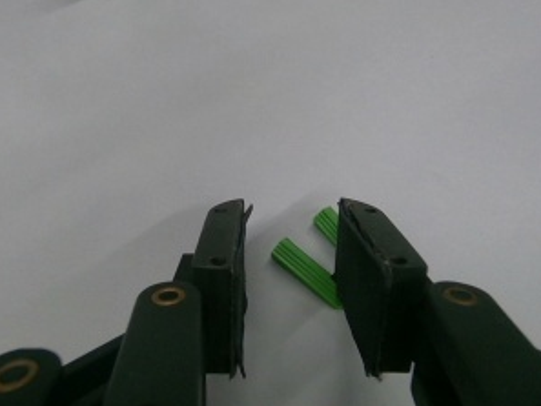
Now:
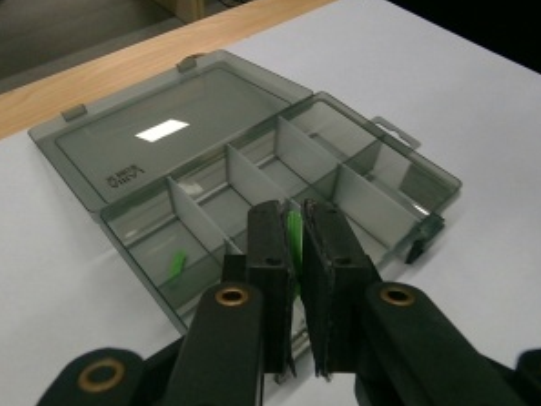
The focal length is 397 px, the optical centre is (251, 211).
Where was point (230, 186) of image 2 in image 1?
out of view
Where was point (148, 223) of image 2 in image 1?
out of view
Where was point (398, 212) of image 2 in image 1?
out of view
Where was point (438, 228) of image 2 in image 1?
out of view
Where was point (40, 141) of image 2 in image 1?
out of view
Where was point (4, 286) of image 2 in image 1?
out of view
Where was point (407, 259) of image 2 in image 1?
out of view
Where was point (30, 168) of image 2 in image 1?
out of view
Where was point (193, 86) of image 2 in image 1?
out of view
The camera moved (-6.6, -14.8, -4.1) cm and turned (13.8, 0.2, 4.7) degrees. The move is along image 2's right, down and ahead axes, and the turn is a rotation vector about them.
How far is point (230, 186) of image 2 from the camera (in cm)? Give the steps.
Match in image 1: out of view, so can't triangulate
Depth ≈ 30.4 cm
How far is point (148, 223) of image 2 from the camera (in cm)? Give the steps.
Match in image 1: out of view, so can't triangulate
Depth ≈ 27.6 cm
